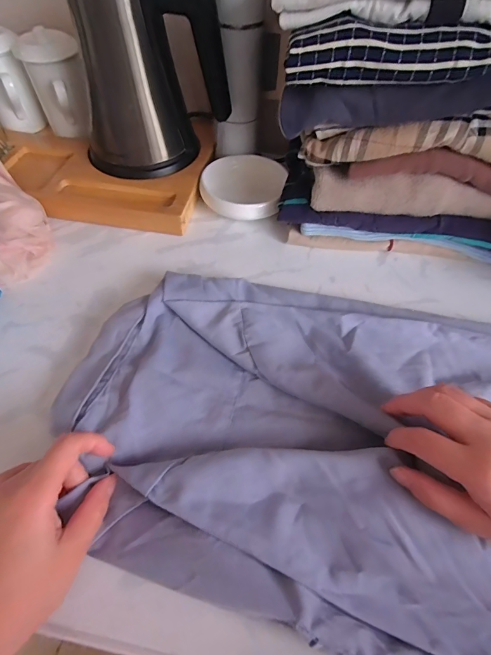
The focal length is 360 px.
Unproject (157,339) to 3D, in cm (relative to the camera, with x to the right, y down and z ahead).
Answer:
(-8.2, 1.1, 33.7)

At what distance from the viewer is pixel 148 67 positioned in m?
0.42

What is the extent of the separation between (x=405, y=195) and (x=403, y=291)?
10.3cm

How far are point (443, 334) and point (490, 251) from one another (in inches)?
5.36

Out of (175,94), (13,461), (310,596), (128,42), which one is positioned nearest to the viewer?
(310,596)

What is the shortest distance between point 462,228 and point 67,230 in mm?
461

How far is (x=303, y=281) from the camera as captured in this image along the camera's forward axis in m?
0.42

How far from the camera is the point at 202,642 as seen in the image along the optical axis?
0.23m

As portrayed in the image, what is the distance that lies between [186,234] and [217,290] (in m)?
0.12

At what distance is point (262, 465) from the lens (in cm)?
27.0

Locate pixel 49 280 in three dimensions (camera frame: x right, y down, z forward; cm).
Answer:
(-21.6, -5.2, 40.0)

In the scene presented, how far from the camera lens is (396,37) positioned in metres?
0.29

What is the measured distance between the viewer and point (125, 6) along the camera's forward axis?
0.37m

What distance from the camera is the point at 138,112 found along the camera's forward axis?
45.2 cm

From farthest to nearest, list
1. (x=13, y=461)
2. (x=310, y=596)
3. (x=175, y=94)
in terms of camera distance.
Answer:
(x=175, y=94), (x=13, y=461), (x=310, y=596)

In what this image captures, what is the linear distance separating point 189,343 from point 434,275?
30.0 centimetres

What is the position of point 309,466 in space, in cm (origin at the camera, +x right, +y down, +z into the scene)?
(4.8, 10.4, 27.1)

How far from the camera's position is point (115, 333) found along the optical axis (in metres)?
0.34

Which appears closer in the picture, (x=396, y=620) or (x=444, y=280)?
(x=396, y=620)

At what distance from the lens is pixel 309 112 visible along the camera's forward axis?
343mm

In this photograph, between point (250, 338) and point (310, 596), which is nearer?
point (310, 596)

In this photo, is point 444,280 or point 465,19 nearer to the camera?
point 465,19

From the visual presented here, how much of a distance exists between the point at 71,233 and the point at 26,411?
22.9 centimetres
